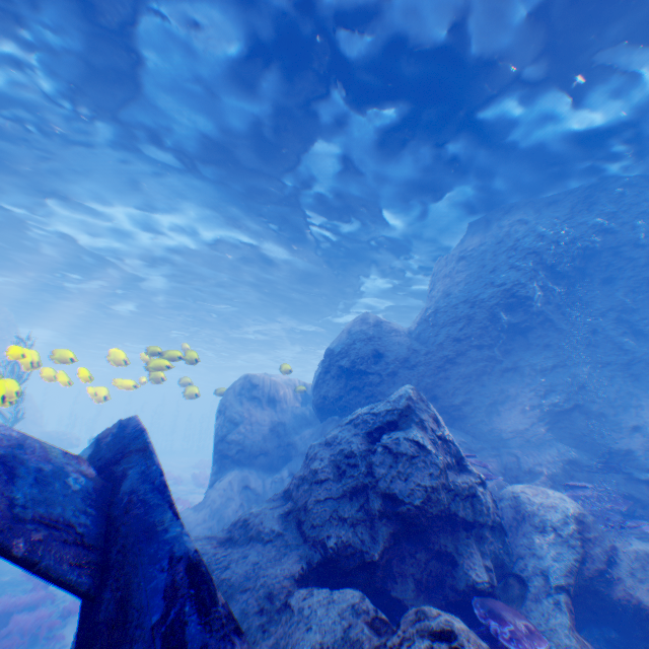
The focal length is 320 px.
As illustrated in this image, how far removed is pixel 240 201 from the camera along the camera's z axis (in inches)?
509

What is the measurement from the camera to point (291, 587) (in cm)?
426

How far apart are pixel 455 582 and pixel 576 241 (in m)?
10.6

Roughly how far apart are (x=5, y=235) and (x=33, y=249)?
1.36m

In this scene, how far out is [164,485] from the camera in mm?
3529

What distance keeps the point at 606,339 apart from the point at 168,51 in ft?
48.5

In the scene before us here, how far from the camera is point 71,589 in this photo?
2.55 m

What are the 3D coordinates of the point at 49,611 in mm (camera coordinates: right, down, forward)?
(-8478, 8852, 9992)

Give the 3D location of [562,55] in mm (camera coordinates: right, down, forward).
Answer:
(5479, -6203, 7477)

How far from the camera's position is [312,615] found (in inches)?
138

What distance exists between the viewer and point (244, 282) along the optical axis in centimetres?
2022

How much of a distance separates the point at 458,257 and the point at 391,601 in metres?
10.6

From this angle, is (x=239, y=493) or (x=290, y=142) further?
(x=239, y=493)

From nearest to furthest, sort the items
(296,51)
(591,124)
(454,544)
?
1. (454,544)
2. (296,51)
3. (591,124)

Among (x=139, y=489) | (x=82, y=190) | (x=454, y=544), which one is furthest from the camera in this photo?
(x=82, y=190)

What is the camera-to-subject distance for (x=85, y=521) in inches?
122

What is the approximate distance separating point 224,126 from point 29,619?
15.6 m

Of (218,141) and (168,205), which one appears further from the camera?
(168,205)

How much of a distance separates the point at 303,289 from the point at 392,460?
1636cm

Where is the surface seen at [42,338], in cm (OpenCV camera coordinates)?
(-3304, 160, 3797)

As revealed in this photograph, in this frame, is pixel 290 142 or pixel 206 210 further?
pixel 206 210

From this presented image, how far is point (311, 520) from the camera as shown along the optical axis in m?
5.15

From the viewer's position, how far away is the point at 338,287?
20.2 m
